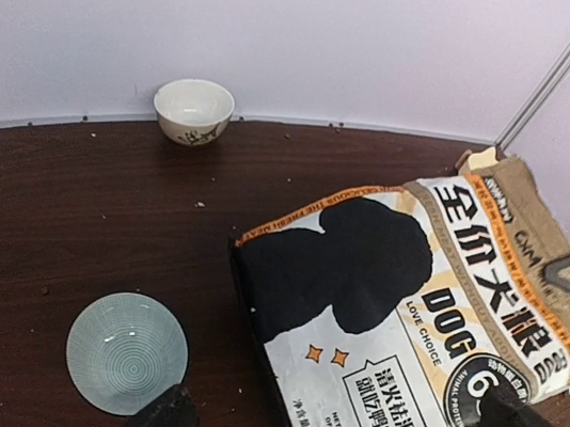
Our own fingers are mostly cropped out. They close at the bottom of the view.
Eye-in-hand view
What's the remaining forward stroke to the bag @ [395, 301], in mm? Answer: Around 157 mm to go.
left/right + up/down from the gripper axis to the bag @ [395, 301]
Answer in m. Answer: You'd move 0.044 m right and 0.078 m down.
